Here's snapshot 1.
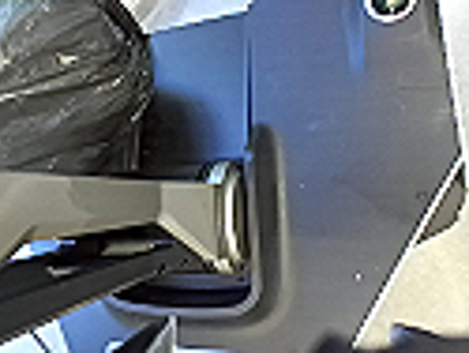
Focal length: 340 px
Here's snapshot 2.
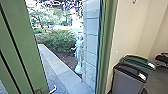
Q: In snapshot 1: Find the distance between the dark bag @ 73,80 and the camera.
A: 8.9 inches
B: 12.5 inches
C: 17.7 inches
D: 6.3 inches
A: B
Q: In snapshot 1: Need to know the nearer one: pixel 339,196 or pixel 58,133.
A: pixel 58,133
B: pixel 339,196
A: A
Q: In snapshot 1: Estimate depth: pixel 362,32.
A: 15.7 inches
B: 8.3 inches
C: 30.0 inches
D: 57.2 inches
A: A
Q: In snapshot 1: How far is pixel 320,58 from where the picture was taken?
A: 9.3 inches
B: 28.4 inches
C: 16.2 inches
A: C
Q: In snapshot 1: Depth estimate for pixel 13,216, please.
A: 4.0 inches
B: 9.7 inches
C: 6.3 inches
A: C
